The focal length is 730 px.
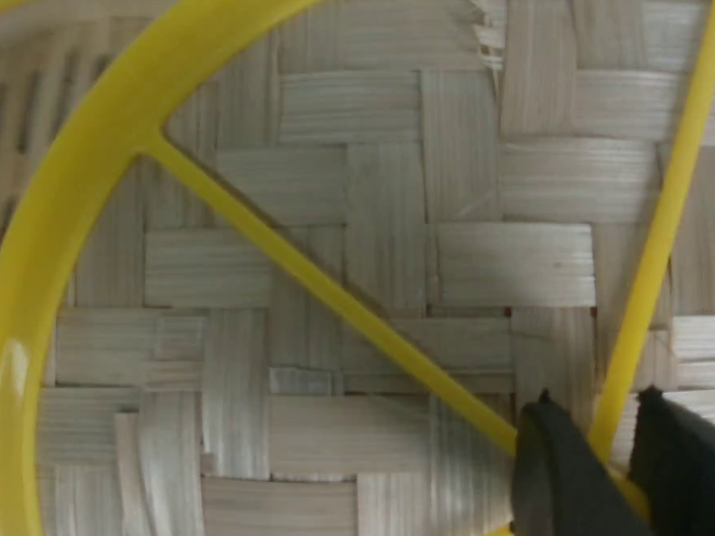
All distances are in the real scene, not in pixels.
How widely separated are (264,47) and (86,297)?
5.8 centimetres

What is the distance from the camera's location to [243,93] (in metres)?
0.137

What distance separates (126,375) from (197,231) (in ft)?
0.096

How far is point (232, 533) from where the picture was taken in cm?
12.3

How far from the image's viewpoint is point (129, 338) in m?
0.131

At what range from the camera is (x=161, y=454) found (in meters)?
0.126

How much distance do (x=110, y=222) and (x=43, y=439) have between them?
41 millimetres

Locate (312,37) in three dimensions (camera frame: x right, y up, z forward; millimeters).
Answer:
(-9, 43, 138)

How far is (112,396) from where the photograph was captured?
0.129m

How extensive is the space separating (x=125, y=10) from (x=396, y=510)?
0.279 meters

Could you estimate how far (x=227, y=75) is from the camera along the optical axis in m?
0.137

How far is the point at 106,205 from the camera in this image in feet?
0.439

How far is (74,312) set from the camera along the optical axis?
0.132m

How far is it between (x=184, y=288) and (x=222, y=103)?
0.036m

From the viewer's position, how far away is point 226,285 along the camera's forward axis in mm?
131

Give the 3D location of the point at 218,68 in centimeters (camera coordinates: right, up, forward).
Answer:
(-2.6, 3.8, 13.7)

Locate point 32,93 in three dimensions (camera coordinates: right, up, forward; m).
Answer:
(-0.142, 0.076, 0.311)
